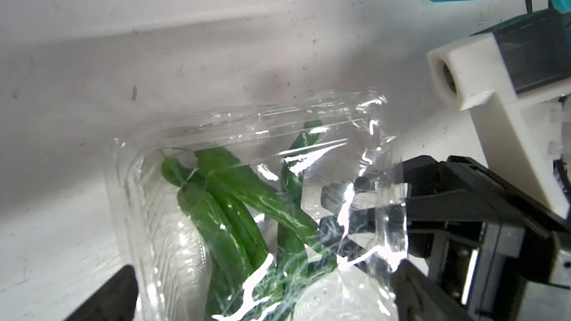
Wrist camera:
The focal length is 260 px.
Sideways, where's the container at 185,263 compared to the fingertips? About 46 millimeters left, I think.
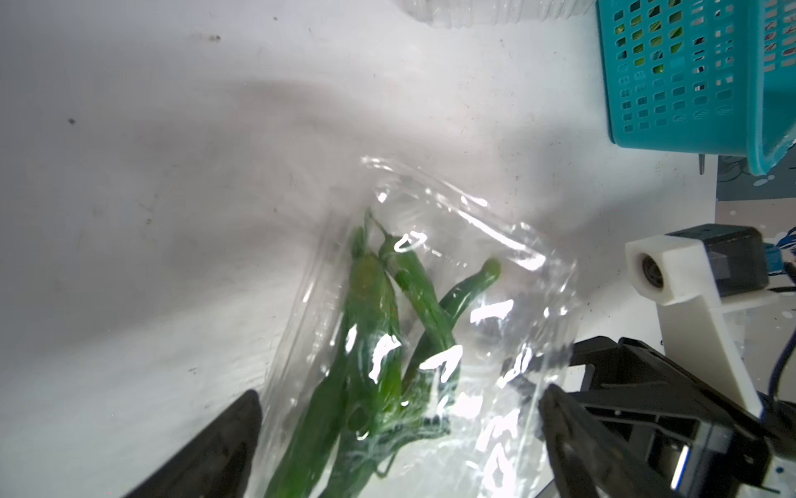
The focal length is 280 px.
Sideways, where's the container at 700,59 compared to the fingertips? About 234 millimeters right, I think.
